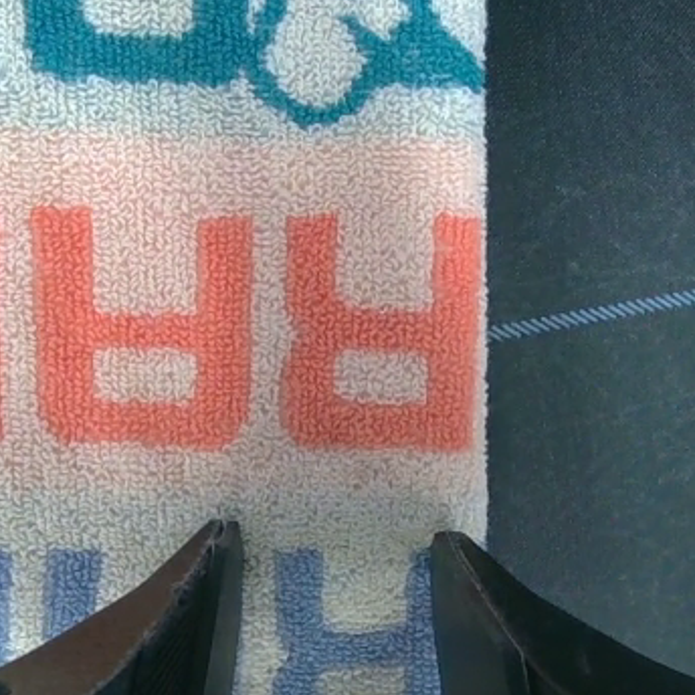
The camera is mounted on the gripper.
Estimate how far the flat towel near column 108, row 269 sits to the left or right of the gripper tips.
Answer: 3.8 cm to the left
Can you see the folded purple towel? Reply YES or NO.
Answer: NO
